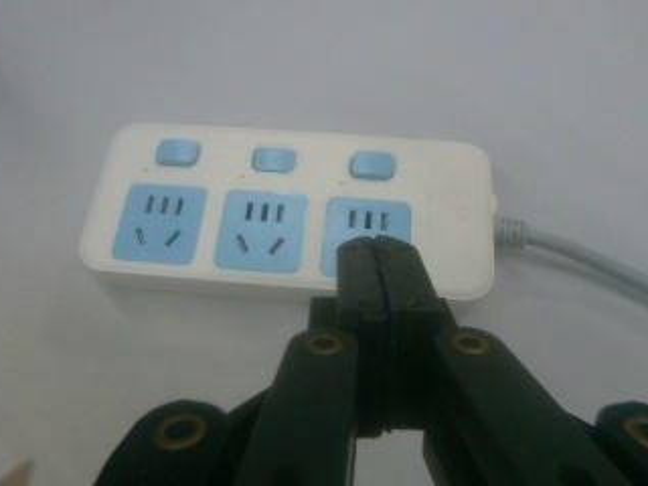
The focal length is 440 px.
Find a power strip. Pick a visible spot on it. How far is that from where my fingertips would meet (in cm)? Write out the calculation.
Where the fingertips would meet: at (368, 268), depth ~ 11.2 cm
Power strip: at (227, 207), depth ~ 18.1 cm
Forward = object depth - fingertip depth = 18.1 - 11.2 = 6.9 cm
Right of the fingertips ~ -5.2 cm
Down from the fingertips ~ -2.1 cm
Straight-line distance = sqrt(forward**2 + right**2 + down**2) = sqrt(6.9**2 + (-5.2)**2 + (-2.1)**2) = 8.9 cm
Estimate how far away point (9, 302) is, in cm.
20.0
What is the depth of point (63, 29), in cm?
25.5
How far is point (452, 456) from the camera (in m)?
0.066
